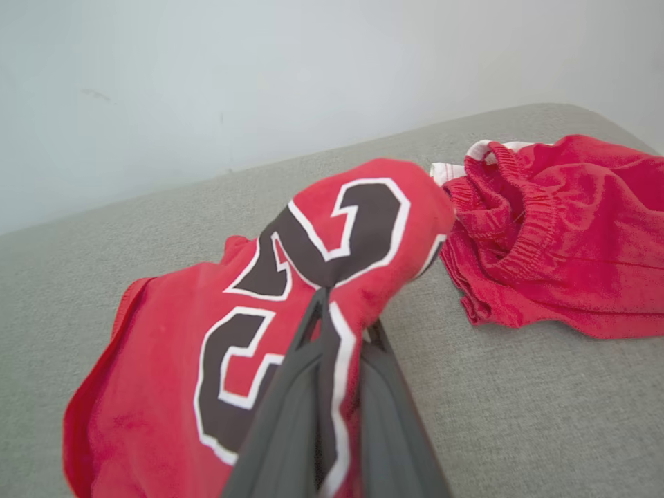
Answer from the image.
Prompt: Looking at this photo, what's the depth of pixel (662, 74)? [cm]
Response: About 52.6 cm.

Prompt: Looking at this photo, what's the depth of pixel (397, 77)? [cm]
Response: About 51.2 cm.

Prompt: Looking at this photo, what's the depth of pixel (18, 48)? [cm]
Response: About 45.4 cm.

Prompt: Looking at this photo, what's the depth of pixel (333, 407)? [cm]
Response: About 6.9 cm.

